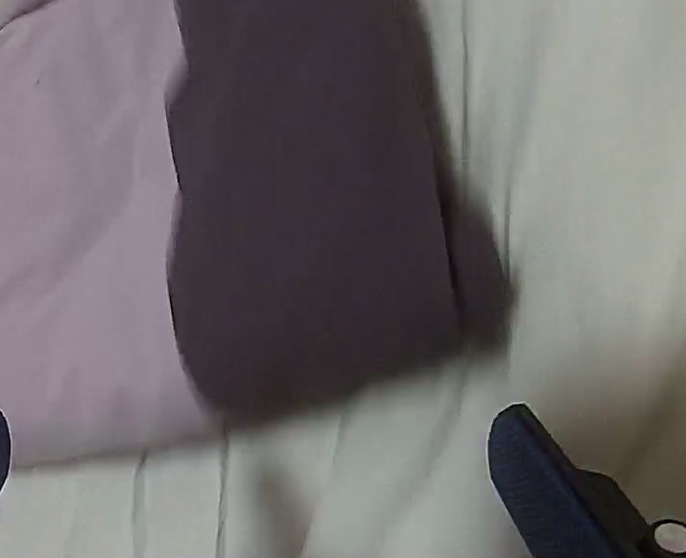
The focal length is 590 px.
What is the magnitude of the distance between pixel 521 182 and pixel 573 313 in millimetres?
41

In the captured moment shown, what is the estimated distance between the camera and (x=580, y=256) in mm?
153

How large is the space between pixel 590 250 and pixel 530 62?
63mm

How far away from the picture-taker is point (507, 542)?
0.474 ft

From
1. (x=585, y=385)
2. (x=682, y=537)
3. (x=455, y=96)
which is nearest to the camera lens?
(x=682, y=537)

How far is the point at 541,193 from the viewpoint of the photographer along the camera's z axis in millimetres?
163

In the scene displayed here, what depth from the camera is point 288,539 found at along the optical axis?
0.184 m

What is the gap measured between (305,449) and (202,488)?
2.07 inches

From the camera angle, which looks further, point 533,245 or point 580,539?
point 533,245

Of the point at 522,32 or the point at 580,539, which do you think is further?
the point at 522,32

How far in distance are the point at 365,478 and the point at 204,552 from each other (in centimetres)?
7.8

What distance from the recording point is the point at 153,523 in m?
0.223

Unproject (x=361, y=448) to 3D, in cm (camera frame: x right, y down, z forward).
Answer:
(0.6, 5.1, 17.3)

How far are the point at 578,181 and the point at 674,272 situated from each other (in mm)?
38

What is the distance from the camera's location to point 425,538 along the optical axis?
15.5 cm

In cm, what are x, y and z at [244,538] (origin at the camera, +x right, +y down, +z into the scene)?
(-3.2, 9.2, 19.3)

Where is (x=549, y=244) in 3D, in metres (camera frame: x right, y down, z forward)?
(0.058, -0.009, 0.159)

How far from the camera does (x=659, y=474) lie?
0.132 m

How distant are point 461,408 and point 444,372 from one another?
0.012 metres

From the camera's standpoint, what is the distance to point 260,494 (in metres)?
0.196

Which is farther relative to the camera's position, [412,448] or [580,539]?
[412,448]

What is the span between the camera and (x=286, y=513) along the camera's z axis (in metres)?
0.187

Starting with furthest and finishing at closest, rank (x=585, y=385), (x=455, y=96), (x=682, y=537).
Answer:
1. (x=455, y=96)
2. (x=585, y=385)
3. (x=682, y=537)
